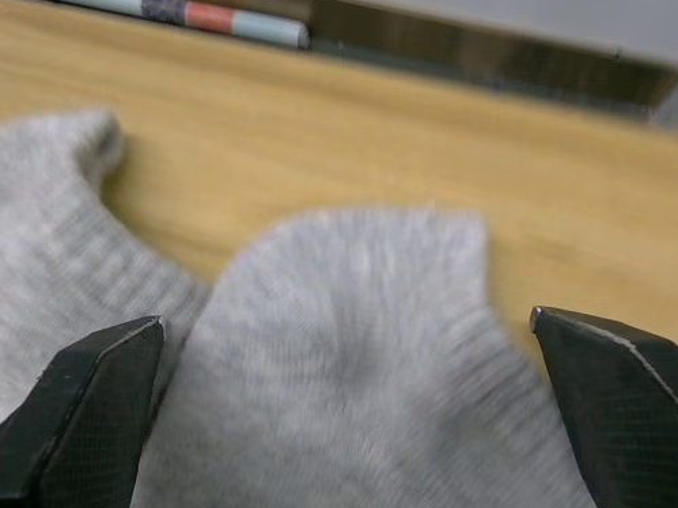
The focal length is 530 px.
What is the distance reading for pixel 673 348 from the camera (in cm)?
7.7

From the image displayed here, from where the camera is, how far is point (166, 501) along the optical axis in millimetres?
90

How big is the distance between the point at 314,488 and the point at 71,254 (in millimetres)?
68

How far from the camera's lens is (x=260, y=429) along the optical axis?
0.094m

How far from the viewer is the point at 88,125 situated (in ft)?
0.411

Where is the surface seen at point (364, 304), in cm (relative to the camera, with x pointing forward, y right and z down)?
(10.7, 0.5, 1.0)

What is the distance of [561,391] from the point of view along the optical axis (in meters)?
0.093

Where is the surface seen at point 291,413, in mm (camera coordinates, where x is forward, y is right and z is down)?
(95, -9, 29)

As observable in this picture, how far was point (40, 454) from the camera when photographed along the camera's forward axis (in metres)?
0.058

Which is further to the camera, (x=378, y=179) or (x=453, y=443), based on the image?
(x=378, y=179)

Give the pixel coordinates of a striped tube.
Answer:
[162, 11]

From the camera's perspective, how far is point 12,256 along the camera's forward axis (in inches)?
4.22

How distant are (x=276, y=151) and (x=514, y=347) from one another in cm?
7.3

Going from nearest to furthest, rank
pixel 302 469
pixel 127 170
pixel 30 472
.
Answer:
pixel 30 472, pixel 302 469, pixel 127 170

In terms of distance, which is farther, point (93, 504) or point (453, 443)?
point (453, 443)

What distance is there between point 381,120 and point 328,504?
0.093 meters

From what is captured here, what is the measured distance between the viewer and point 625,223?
0.128 metres

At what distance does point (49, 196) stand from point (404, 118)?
88mm
